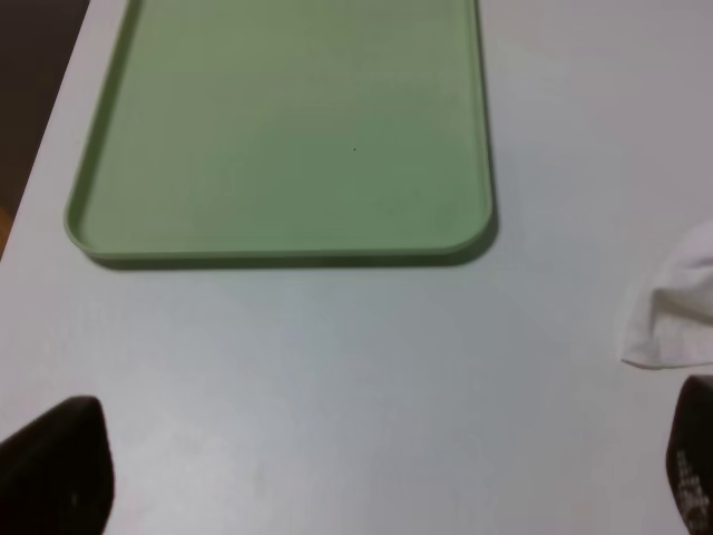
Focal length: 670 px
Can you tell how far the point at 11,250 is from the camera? 39 centimeters.
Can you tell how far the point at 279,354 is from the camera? 35 centimeters.
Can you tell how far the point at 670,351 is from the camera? 34 centimeters.
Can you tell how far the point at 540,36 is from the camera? 45 centimeters.
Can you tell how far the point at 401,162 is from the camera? 40 centimeters.
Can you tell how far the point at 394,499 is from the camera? 32 centimeters.
